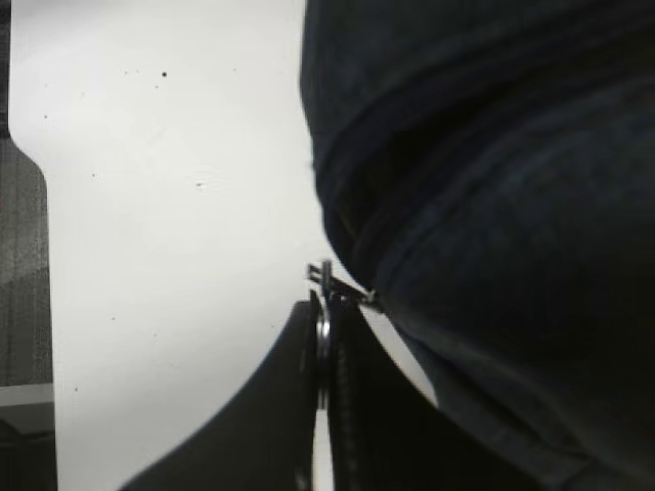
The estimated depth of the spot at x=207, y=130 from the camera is 301 mm.
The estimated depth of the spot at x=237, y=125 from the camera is 298 mm.
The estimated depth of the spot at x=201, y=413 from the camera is 226 mm.
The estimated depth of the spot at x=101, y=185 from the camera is 299 mm.
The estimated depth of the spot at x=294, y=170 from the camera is 274 mm.
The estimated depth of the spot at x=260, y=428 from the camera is 69 mm.
